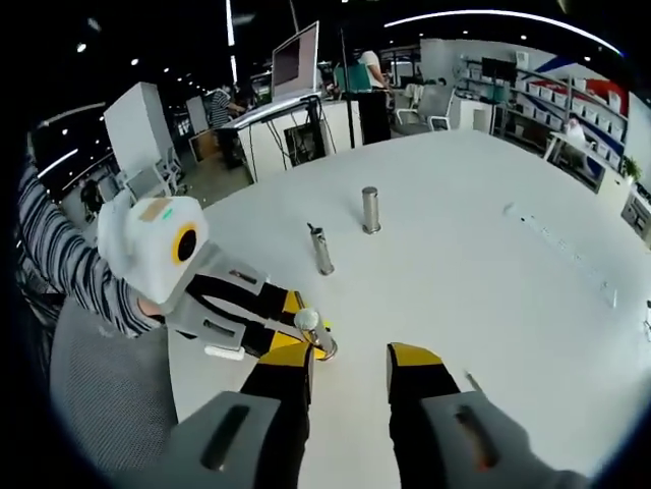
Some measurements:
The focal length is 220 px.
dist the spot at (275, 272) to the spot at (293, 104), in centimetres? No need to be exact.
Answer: 46 centimetres
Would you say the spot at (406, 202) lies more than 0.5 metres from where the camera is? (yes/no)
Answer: No
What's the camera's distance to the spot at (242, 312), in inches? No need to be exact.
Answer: 9 inches
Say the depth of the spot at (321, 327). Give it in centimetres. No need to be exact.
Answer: 15 centimetres
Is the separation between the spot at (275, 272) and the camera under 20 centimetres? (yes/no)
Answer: No
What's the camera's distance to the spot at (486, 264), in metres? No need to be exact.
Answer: 0.23 metres
